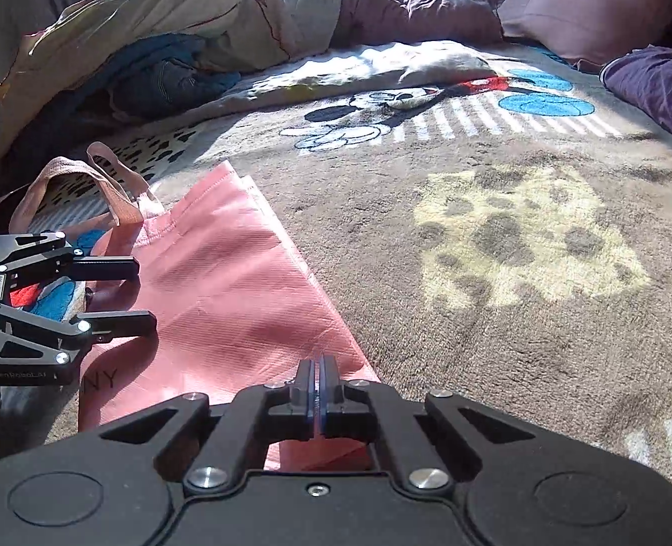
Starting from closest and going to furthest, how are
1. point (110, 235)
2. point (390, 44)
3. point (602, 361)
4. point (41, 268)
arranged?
1. point (602, 361)
2. point (41, 268)
3. point (110, 235)
4. point (390, 44)

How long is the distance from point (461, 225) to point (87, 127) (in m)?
0.806

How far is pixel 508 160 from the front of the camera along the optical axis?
27.1cm

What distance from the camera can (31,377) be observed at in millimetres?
139

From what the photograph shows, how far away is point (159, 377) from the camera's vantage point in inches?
6.47

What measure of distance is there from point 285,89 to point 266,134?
12.3 centimetres

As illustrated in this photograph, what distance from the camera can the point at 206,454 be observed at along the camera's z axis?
0.060 m

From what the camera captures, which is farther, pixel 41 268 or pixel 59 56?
pixel 59 56

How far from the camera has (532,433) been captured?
67 mm

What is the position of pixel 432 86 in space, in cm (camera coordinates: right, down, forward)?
(13.0, -24.8, 44.1)

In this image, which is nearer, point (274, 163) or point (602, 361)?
point (602, 361)

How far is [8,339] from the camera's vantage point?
0.140 meters

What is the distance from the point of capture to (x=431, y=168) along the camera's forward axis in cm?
28.7

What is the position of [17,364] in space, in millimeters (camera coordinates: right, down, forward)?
(-163, 46, 134)

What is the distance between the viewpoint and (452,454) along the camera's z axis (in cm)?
6.8

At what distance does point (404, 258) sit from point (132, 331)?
157 millimetres

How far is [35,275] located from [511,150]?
15.40 inches

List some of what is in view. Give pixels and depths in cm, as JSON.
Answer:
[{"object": "bed blanket", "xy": [517, 239], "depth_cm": 20.4}]
